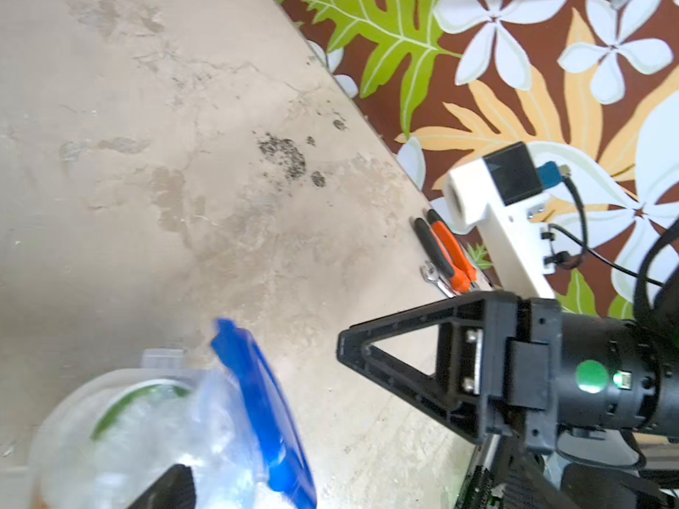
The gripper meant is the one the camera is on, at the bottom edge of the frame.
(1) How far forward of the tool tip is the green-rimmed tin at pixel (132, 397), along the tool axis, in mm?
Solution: 38 mm
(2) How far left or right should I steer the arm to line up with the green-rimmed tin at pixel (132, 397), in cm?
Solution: 8.0 cm left
